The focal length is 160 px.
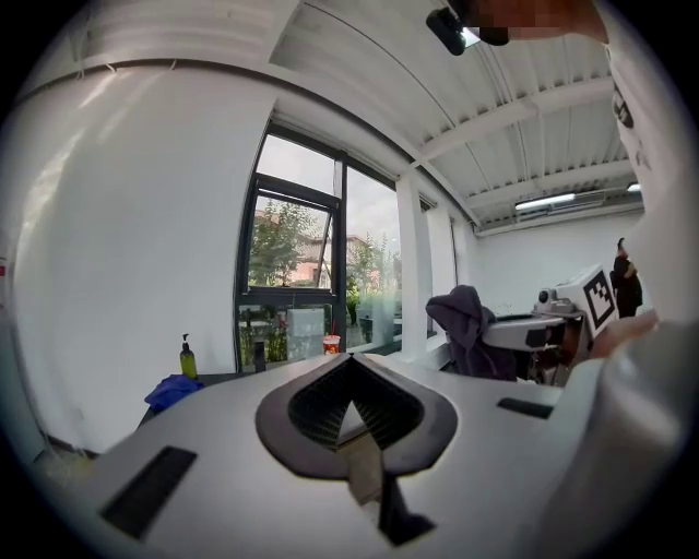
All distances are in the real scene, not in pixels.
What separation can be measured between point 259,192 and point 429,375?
1.364 metres

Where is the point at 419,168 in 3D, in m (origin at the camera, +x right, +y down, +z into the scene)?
(0.957, -1.454, 1.902)

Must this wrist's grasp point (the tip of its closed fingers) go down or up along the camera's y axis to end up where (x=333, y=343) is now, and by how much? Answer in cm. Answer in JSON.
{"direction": "down", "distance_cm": 27.1}

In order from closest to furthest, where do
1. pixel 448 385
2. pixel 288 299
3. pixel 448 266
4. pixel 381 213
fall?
pixel 448 385 → pixel 288 299 → pixel 381 213 → pixel 448 266

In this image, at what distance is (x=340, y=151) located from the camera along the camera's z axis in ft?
4.798

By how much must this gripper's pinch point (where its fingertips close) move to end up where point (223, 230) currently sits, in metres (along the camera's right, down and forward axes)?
(-0.610, -0.269, 0.553)

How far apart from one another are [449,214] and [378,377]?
3107 mm

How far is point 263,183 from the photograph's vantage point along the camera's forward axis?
1.020 meters

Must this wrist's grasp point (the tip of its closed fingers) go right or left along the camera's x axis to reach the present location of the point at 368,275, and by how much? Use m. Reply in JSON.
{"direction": "right", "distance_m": 0.198}

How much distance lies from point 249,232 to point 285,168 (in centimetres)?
69.9

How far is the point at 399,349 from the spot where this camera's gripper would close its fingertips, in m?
1.923

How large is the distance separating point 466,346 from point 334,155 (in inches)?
74.52

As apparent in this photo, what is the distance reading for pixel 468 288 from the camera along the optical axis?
0.167 m

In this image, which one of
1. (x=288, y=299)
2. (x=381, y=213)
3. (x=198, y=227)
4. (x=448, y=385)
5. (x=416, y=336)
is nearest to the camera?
(x=448, y=385)

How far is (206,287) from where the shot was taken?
609 millimetres

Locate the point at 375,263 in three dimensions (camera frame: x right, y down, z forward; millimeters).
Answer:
(288, -135, 1807)

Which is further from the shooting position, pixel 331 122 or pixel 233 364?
pixel 331 122

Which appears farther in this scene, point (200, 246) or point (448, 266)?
point (448, 266)

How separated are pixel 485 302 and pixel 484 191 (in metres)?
2.542

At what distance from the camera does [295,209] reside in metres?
1.257

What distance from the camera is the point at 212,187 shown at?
0.625 meters

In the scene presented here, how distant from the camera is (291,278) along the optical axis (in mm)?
1200

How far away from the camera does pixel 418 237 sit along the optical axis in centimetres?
171.0

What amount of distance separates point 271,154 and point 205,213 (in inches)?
36.14

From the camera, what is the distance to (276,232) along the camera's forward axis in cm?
115.8

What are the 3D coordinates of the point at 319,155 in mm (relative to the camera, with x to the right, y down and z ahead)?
(-300, -1217, 1436)

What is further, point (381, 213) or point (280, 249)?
point (381, 213)
